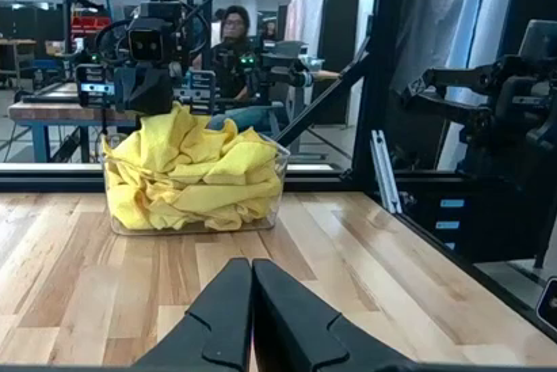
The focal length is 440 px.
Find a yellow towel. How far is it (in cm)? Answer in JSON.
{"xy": [191, 174], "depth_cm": 56.1}
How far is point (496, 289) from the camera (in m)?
0.479
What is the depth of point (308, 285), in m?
0.479
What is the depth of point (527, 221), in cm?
205.2
